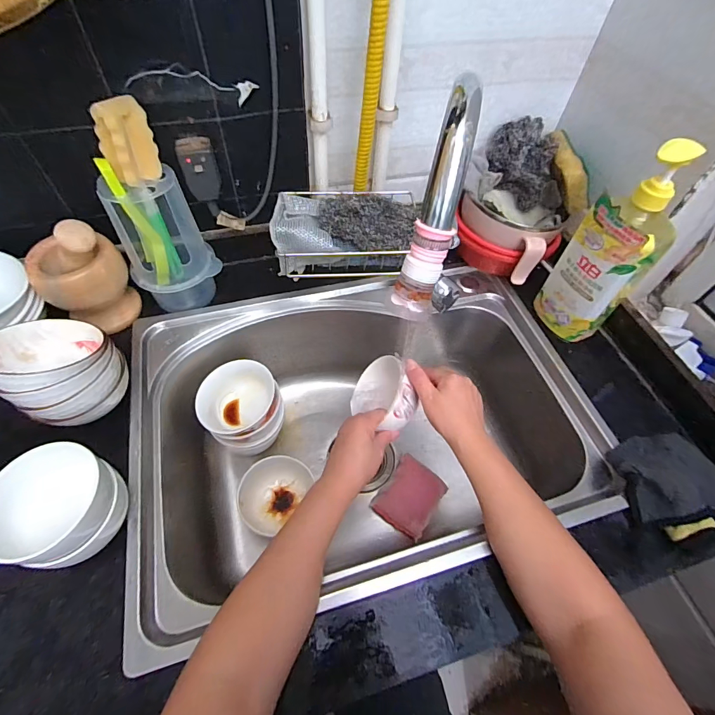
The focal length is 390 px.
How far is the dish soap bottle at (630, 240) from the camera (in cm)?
49.2
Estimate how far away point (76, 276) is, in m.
0.460
